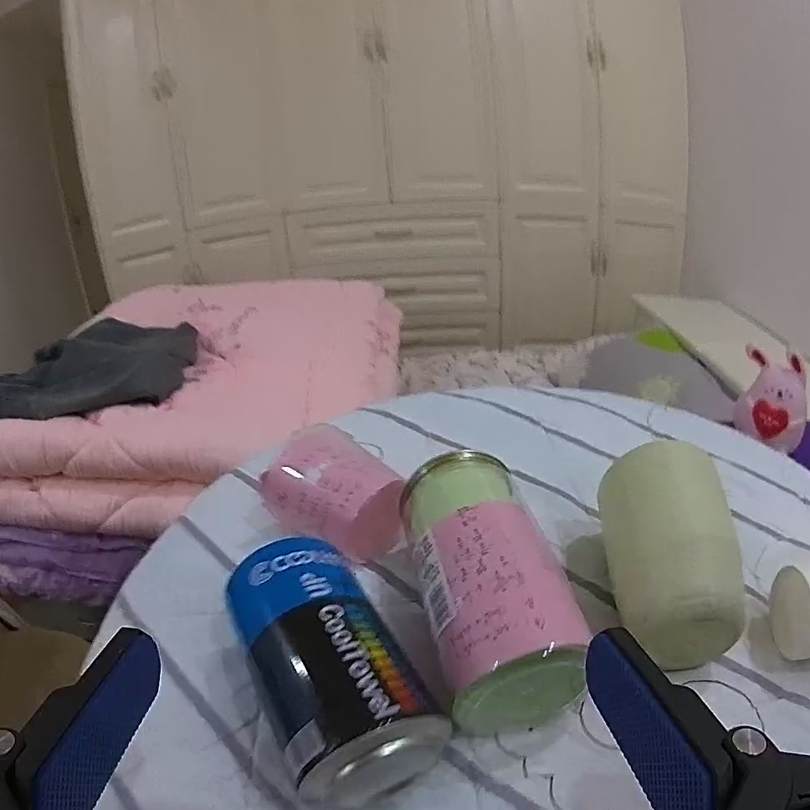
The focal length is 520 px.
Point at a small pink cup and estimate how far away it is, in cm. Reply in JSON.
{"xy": [327, 489], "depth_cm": 28.0}
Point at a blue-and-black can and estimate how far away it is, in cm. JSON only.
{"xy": [355, 720], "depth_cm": 16.1}
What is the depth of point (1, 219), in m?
2.174
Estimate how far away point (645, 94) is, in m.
1.295
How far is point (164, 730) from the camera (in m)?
0.214
